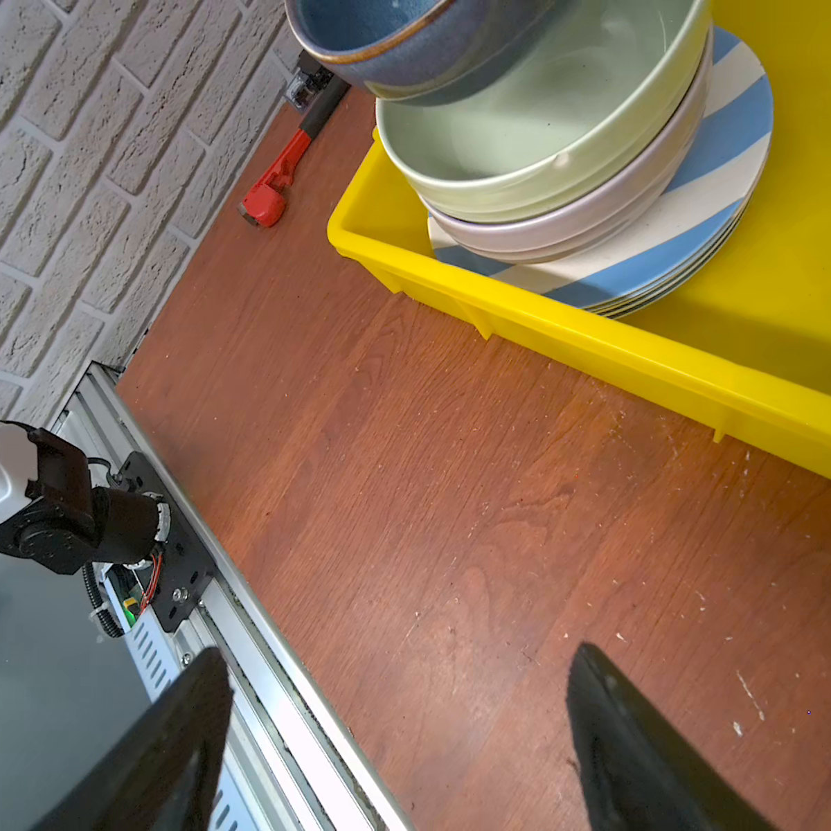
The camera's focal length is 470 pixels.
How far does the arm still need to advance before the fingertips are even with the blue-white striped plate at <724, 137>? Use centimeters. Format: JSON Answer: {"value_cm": 22.2}
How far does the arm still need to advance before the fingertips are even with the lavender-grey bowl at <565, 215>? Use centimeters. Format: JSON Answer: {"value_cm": 17.3}
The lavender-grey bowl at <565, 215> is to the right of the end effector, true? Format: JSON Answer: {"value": true}
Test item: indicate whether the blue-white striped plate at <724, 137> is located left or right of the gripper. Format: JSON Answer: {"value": "right"}
